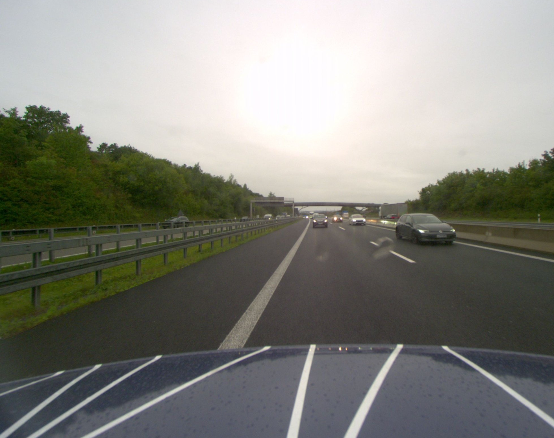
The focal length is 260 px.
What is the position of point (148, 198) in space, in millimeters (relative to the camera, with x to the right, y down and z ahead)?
(-20515, -3338, 46154)

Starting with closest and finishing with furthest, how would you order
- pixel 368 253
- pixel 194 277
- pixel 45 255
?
1. pixel 45 255
2. pixel 194 277
3. pixel 368 253

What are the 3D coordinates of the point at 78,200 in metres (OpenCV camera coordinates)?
(-23.07, -2.27, 34.56)

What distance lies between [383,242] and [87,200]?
120 ft

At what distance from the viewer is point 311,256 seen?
10167 mm

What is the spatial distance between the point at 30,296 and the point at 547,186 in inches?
1931

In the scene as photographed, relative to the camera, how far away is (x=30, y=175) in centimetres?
3214

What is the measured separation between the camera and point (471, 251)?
30.7ft

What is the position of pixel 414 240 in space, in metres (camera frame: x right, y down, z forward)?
(6.74, 1.04, 11.60)

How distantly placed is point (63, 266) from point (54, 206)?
28.1 m

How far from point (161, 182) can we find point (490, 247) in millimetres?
49991

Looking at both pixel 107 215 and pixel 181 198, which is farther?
pixel 181 198

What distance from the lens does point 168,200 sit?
163 ft

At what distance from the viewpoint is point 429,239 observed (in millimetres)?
11313

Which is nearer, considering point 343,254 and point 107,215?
point 343,254

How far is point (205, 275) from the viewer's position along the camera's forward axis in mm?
7938

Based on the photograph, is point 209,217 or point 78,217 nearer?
point 78,217

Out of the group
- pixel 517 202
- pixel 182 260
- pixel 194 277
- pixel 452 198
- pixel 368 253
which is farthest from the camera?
pixel 452 198

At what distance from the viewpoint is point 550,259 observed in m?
7.07

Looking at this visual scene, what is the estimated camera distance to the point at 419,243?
12217 mm

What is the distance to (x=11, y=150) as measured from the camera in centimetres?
3335

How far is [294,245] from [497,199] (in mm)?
45480

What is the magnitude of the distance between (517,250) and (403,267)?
549 centimetres
